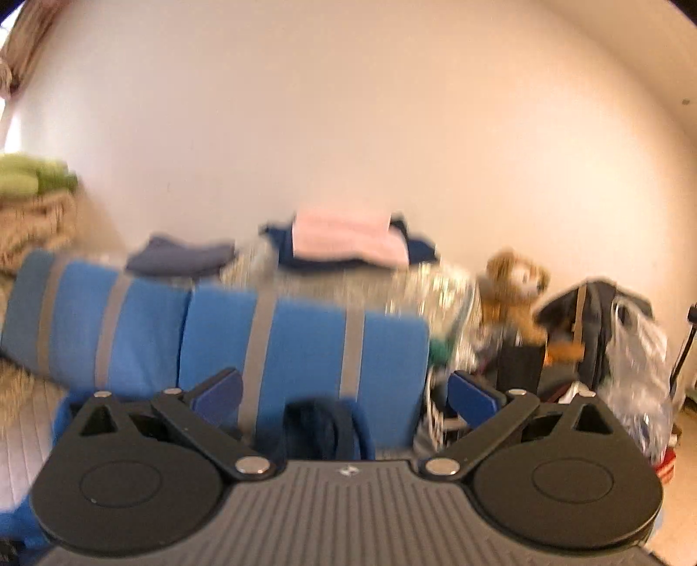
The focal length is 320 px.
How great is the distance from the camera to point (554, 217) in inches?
45.14

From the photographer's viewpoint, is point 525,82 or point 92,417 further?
point 525,82

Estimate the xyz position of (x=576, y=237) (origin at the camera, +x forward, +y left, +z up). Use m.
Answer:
(1.180, -1.023, 0.256)

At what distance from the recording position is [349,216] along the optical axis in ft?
3.404

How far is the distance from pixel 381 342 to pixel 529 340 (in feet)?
1.519

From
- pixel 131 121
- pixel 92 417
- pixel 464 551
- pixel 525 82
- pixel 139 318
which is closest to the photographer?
pixel 464 551

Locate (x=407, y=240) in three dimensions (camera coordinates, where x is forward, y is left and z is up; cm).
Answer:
(90.4, -16.9, 15.2)

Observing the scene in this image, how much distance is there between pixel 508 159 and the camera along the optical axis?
1078mm

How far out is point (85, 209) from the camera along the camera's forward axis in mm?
907

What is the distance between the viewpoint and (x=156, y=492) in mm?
43

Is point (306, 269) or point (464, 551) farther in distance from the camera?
point (306, 269)

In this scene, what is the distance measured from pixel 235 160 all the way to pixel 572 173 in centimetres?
137.9

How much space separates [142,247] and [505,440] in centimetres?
118.3

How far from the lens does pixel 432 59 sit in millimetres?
971

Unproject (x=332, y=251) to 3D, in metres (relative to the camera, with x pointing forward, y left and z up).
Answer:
(0.822, 0.038, 0.107)

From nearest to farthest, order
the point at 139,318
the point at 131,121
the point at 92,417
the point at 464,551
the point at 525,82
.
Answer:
the point at 464,551, the point at 92,417, the point at 139,318, the point at 131,121, the point at 525,82

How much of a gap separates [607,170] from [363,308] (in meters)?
1.435

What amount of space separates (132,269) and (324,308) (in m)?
0.559

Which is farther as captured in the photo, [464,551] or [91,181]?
[91,181]

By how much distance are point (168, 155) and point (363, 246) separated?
29.75 inches

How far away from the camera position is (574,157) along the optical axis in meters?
1.106

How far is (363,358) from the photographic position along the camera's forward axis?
2.524 feet

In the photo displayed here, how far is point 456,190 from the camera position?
1.081 meters
